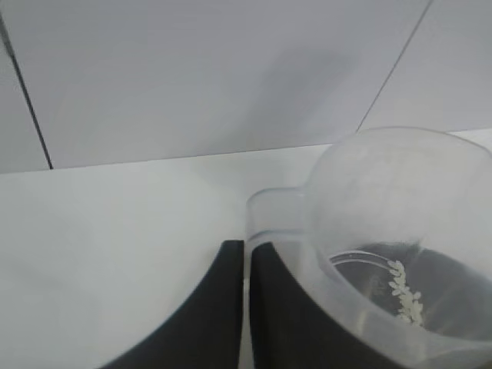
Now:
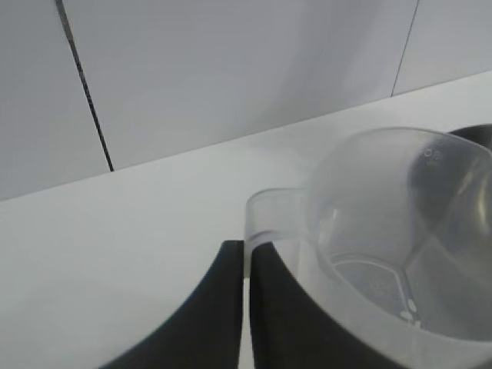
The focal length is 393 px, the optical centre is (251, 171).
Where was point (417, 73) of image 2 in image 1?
[381, 123]
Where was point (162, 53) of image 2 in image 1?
[113, 78]
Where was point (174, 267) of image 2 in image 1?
[81, 297]
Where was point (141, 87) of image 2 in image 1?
[87, 103]
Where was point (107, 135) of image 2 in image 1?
[47, 139]
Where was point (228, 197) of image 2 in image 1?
[156, 227]
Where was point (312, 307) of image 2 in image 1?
on the gripper
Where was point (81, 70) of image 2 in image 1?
[21, 82]
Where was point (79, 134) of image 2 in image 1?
[17, 135]
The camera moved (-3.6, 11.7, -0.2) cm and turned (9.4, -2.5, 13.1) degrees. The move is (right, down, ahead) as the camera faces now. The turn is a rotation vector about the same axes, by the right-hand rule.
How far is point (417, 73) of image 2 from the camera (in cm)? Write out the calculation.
In image 1: (381, 123)
Lens distortion: small
Without the rotation = (381, 123) rotated by (-9.4, 2.5, -13.1) degrees = (391, 157)
Shift in y = 157 - 73 = 84 px
Pixels from centre = 157 - 171 = -14 px
Depth = (focal length * move down - pixels from centre * move ahead) / shift = (393 * 11.7 - (-14) * (-0.2)) / 84 = (4598.1 - 2.8) / 84 = 4595.3 / 84 = 54.7 cm
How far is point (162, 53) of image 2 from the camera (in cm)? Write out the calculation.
In image 1: (113, 78)
Lens distortion: small
Without the rotation = (113, 78) rotated by (-9.4, 2.5, -13.1) degrees = (125, 175)
Shift in y = 175 - 53 = 122 px
Pixels from centre = 175 - 171 = 4 px
Depth = (focal length * move down - pixels from centre * move ahead) / shift = (393 * 11.7 - 4 * (-0.2)) / 122 = (4598.1 - (-0.8)) / 122 = 4598.9 / 122 = 37.7 cm
